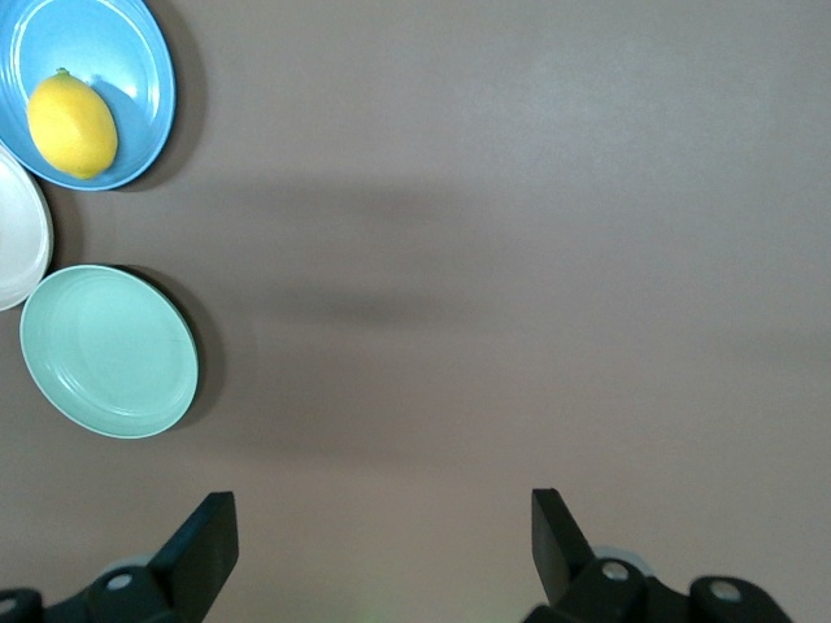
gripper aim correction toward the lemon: Left 28 centimeters; up 19 centimeters.
